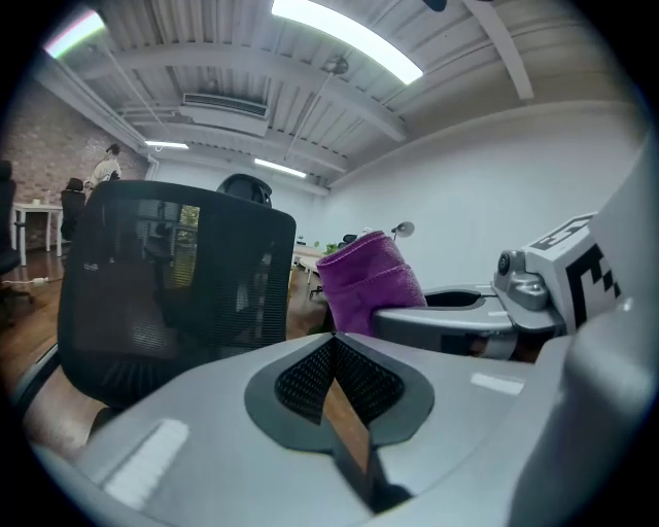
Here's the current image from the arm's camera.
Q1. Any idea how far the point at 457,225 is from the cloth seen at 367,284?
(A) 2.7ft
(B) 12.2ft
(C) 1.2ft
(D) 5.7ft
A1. D

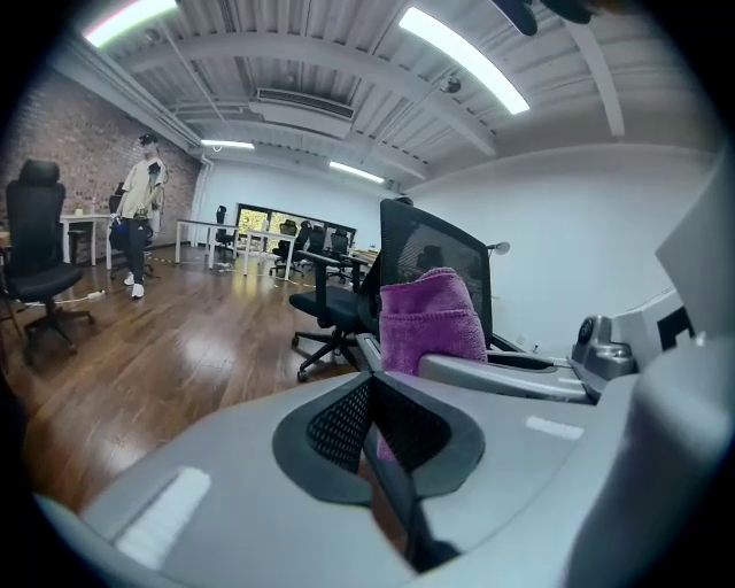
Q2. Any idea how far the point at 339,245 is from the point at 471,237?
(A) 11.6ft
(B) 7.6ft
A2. A

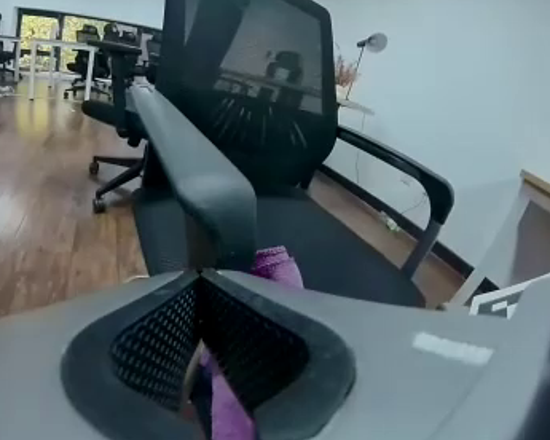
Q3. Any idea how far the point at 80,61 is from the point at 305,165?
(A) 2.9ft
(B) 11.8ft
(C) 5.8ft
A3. B

